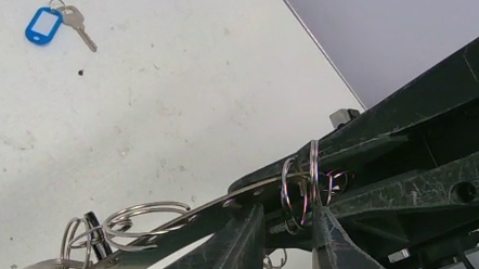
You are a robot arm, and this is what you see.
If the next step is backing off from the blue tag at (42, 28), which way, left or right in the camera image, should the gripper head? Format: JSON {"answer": "right"}
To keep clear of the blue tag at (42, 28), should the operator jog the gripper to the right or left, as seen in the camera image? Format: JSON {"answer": "right"}
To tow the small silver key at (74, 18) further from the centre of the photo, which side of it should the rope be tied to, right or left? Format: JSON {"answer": "left"}
